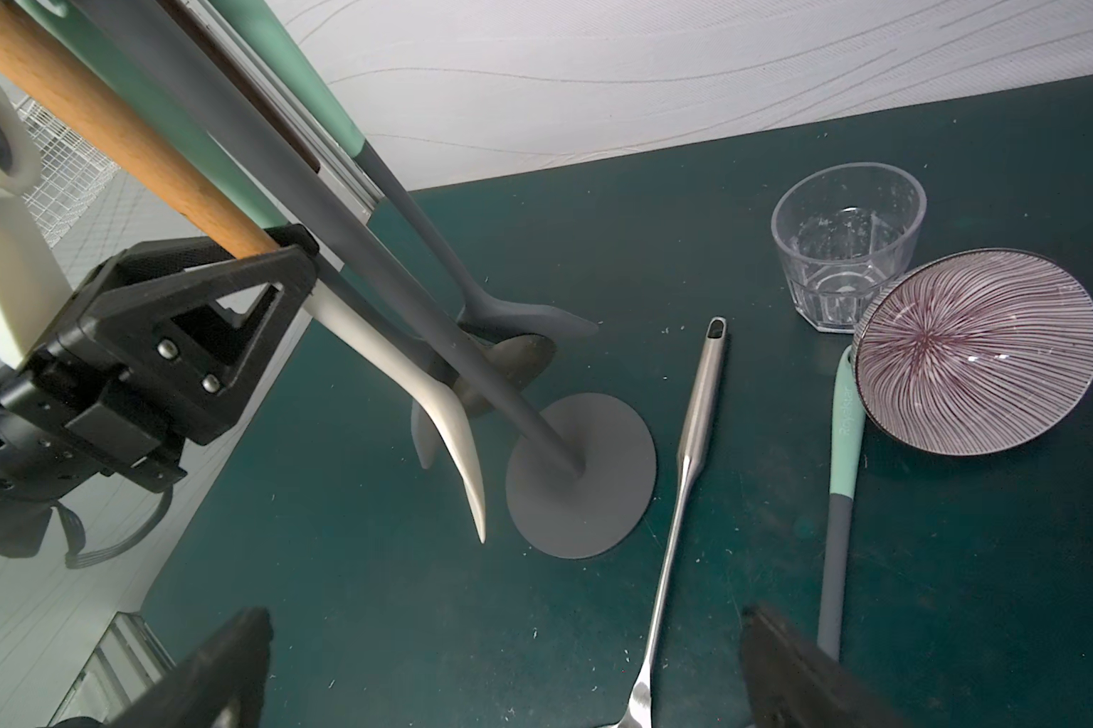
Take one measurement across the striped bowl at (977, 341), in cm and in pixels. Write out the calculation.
Physical span ≈ 11.1 cm
Edges: (954, 254), (1002, 450)
Span in pixels = √((1002 − 954)² + (450 − 254)²) = 202 px
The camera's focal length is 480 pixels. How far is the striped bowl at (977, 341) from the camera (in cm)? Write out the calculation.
Distance = focal length × physical span ÷ span in pixels = 480 × 11.1 ÷ 202 = 26.4 cm
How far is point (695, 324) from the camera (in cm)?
44.1
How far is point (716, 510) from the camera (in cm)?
35.2
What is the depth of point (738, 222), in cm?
47.3
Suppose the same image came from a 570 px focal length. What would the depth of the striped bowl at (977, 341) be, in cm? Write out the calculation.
Distance = focal length × physical span ÷ span in pixels = 570 × 11.1 ÷ 202 = 31.3 cm
